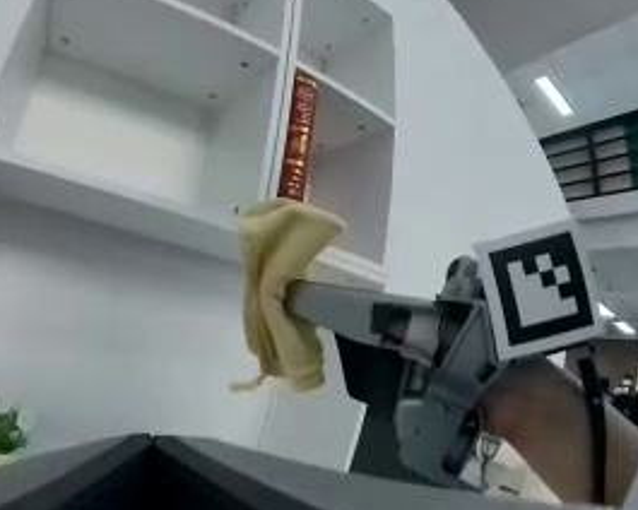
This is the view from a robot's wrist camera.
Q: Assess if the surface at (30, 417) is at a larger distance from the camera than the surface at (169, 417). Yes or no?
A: No
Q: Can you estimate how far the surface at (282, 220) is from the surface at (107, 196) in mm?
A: 285
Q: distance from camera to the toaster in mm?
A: Not found
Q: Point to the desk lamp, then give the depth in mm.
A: Not in the image
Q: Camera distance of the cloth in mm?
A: 261
